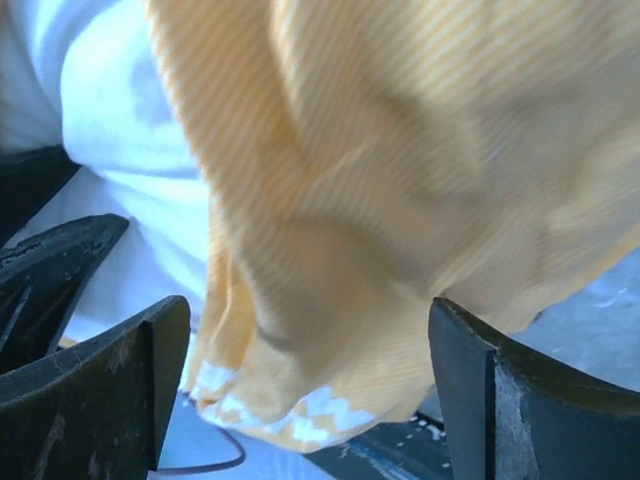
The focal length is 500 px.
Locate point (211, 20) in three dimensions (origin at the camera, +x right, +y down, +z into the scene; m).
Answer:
(-0.023, -0.047, 0.108)

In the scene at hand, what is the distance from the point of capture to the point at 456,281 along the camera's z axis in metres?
0.158

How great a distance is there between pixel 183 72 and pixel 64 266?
107 millimetres

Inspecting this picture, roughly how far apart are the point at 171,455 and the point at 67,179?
28.19 inches

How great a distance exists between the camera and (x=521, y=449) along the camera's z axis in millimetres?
77

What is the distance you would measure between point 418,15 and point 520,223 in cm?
6.9

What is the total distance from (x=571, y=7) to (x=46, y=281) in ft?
0.588

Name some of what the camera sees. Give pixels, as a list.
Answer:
- pillow (95, 74)

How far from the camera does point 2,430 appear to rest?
0.064m

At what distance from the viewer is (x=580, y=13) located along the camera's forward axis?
0.314 ft

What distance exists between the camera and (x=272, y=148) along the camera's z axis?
12.0cm

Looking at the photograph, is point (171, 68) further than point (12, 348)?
No

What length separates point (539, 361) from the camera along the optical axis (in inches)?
3.60

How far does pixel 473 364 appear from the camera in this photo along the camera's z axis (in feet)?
0.332

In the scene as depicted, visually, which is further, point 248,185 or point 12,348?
point 12,348

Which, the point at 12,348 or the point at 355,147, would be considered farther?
the point at 12,348

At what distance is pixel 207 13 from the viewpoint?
0.107 meters

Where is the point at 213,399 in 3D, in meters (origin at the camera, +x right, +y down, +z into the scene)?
(-0.042, 0.063, 0.200)
